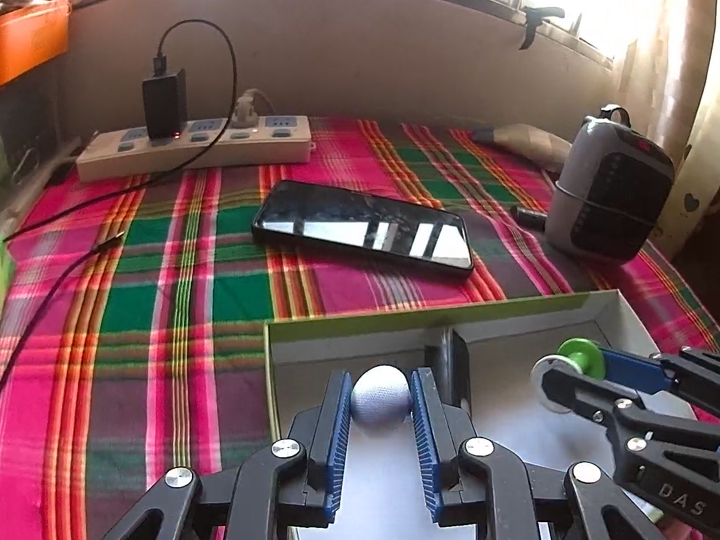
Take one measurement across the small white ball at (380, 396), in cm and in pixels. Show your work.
True size ≈ 2.2 cm
Edges: (380, 365), (380, 431)
Apparent size = 431 - 365 = 66 px
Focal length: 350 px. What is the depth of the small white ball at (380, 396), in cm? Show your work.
Depth = focal length · true size / apparent size = 350 · 2.2 / 66 = 11.7 cm
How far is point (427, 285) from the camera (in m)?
0.24
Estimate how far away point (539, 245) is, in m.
0.30
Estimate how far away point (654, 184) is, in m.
0.23
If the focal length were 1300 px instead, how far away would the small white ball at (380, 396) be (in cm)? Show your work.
Depth = focal length · true size / apparent size = 1300 · 2.2 / 66 = 43.3 cm
